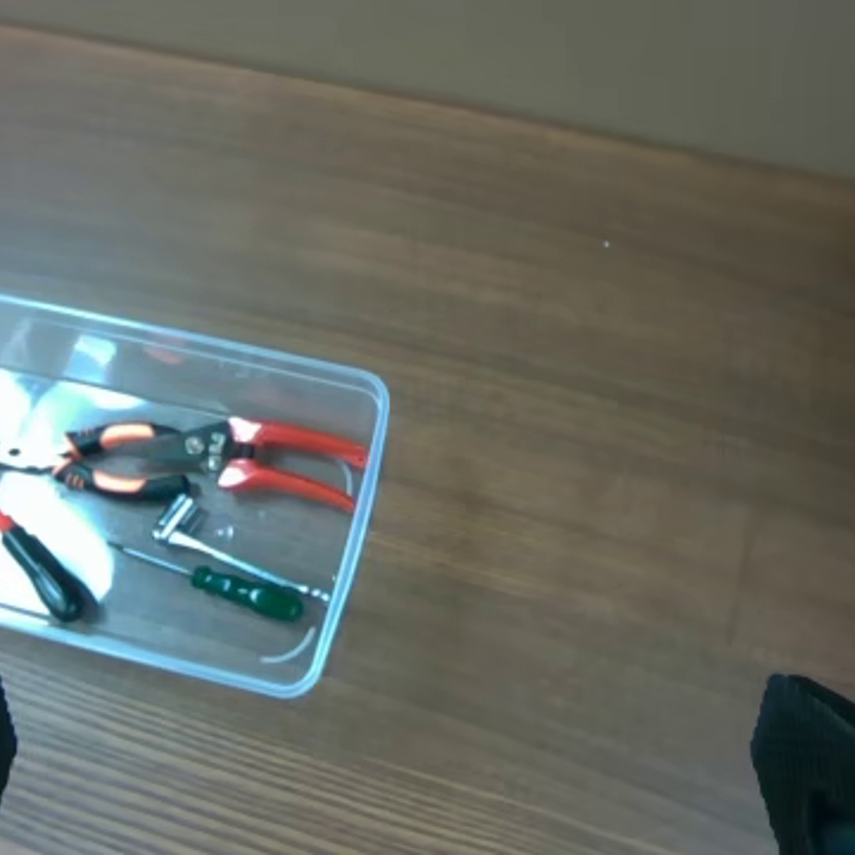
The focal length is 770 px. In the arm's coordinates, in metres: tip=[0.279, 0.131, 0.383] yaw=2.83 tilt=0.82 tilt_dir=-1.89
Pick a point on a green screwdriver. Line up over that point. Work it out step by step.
Green screwdriver: pixel (252, 592)
Going straight down, the gripper lands at: (380, 738)
Error right in the picture ≈ -0.081 m
Error up in the picture ≈ 0.084 m
Picture right, in the arm's axes = (cos(yaw), sin(yaw)) = (cos(2.83), sin(2.83)) = (-0.952, 0.307)
Picture up, in the arm's axes = (-sin(yaw), cos(yaw)) = (-0.307, -0.952)
Move = error right × picture right + error up × picture up = -0.081 × (-0.952, 0.307) + 0.084 × (-0.307, -0.952) = (0.051, -0.105) m
New position = tip + move = (0.279, 0.131) + (0.051, -0.105) = (0.330, 0.026) m
Length of the move = √(0.051² + (-0.105)²) = 0.117 m
Lined up before the move (within 0.02 m)? 0.117 ≥ 0.02, so no
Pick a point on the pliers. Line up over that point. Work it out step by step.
Pliers: pixel (176, 452)
Going straight down, the gripper lands at: (380, 738)
Error right in the picture ≈ -0.138 m
Error up in the picture ≈ 0.176 m
Picture right, in the arm's axes = (cos(yaw), sin(yaw)) = (cos(2.83), sin(2.83)) = (-0.952, 0.307)
Picture up, in the arm's axes = (-sin(yaw), cos(yaw)) = (-0.307, -0.952)
Move = error right × picture right + error up × picture up = -0.138 × (-0.952, 0.307) + 0.176 × (-0.307, -0.952) = (0.077, -0.210) m
New position = tip + move = (0.279, 0.131) + (0.077, -0.210) = (0.356, -0.079) m
Length of the move = √(0.077² + (-0.210)²) = 0.224 m
Lined up before the move (within 0.02 m)? 0.224 ≥ 0.02, so no
